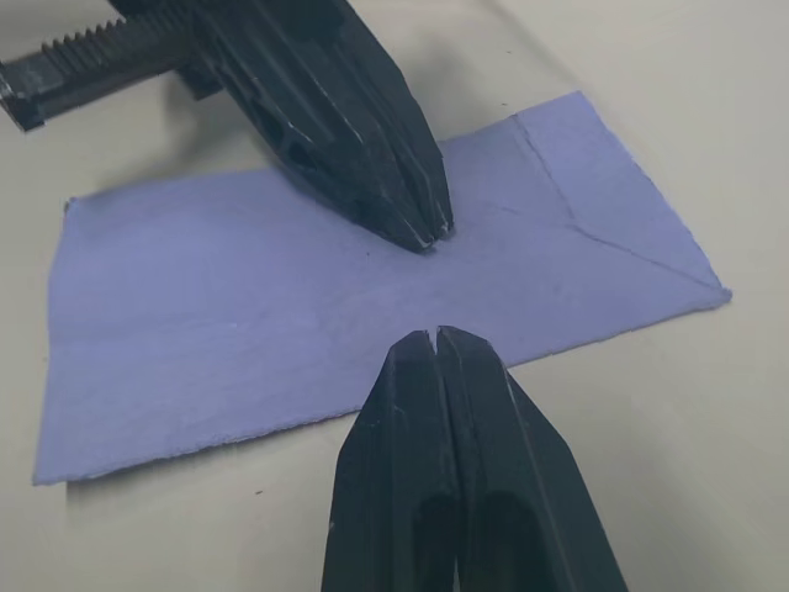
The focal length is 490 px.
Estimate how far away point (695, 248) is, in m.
0.116
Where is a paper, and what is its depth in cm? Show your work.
Location: (223, 311)
Endpoints: (50, 346), (662, 198)
Apparent size = √((662 − 50)² + (346 − 198)²) = 630 px
Physical size ≈ 15.2 cm
Distance from the camera = focal length × physical size ÷ apparent size = 490 × 15.2 ÷ 630 = 11.8 cm
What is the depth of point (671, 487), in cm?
9.2
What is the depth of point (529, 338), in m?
0.106
